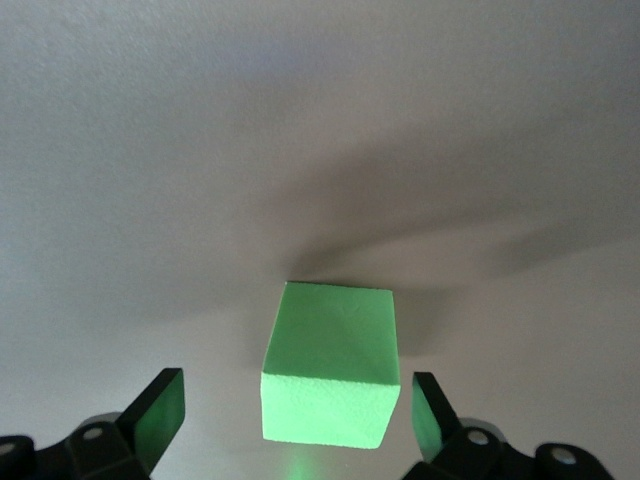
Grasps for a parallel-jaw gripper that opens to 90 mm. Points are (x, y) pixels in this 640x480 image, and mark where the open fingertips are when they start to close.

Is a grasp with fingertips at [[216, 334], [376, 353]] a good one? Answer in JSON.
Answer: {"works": false, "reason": "finger_hits_object"}

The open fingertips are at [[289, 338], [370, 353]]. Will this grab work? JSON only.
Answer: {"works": false, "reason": "too_narrow"}

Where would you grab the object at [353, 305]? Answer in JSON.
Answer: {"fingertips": [[250, 356], [405, 368]]}

